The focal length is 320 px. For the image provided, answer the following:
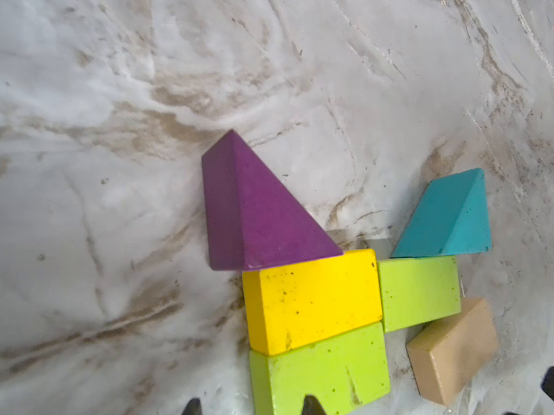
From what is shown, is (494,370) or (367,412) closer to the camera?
(367,412)

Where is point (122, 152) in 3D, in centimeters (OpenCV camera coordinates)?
(-5.3, -1.7, 10.7)

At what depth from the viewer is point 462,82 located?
0.236m

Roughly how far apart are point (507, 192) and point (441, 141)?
0.082m

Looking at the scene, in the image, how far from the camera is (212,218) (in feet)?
0.373

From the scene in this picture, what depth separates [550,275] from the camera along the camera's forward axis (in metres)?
0.273

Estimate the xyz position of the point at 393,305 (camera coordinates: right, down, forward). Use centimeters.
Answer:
(5.2, 4.2, 14.6)

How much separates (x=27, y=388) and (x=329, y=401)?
0.101 meters

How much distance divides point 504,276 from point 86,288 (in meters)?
0.260

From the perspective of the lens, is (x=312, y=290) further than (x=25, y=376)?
Yes

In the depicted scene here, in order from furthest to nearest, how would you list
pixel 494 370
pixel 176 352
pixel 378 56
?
pixel 494 370 > pixel 378 56 > pixel 176 352

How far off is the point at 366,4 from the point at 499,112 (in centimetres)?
14.1

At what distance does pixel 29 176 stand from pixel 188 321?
6.6 cm

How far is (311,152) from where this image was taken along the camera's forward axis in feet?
0.501

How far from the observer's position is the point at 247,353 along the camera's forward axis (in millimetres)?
120

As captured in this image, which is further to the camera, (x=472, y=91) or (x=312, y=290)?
(x=472, y=91)

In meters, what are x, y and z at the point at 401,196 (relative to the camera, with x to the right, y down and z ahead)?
(0.068, -0.005, 0.184)

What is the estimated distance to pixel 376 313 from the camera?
5.51 inches

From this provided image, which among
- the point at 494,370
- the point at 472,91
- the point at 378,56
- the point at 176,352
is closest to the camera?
the point at 176,352

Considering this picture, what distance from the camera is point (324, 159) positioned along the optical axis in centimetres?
15.7

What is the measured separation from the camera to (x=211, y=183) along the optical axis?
0.371 ft

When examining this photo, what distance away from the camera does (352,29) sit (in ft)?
0.594

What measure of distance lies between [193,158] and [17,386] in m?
0.086
